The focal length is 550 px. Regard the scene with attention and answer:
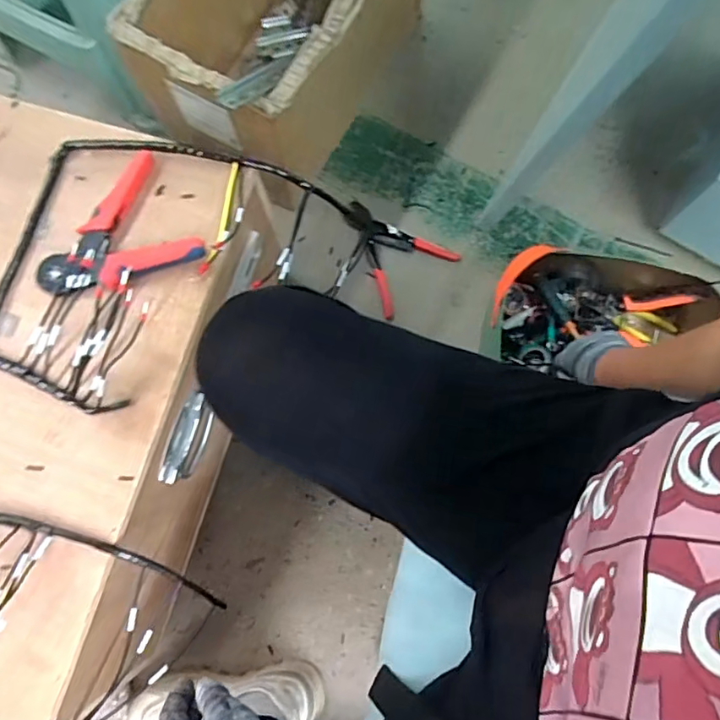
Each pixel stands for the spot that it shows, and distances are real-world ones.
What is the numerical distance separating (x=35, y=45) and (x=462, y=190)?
70.0 centimetres

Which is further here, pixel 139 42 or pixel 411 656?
pixel 139 42

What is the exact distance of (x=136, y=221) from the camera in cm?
58.5

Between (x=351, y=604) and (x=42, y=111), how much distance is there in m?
0.72

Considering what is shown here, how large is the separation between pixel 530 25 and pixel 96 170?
0.84 m

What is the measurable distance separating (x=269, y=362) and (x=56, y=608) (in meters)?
0.33

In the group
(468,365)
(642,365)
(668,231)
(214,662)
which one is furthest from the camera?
(668,231)

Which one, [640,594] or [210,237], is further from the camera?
[210,237]

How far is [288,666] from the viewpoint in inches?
29.00

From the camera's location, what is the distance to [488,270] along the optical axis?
893mm

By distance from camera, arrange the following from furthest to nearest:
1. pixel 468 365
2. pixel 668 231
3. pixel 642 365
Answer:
pixel 668 231, pixel 642 365, pixel 468 365

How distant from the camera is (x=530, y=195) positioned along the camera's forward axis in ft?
2.95

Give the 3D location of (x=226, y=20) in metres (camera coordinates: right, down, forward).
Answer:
(-0.207, -0.526, 0.867)

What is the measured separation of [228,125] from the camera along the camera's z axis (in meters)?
0.75

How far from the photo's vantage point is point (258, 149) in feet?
2.58

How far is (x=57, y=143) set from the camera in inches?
23.55

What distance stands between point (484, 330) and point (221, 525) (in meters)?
0.49

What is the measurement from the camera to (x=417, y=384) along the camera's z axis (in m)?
0.41

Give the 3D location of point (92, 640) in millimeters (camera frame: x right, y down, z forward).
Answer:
(-269, 282, 541)

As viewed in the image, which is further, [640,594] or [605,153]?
[605,153]

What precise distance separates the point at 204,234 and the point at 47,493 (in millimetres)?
299

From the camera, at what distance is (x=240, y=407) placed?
397 mm

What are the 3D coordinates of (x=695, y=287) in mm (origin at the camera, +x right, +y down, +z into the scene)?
(465, -99, 761)
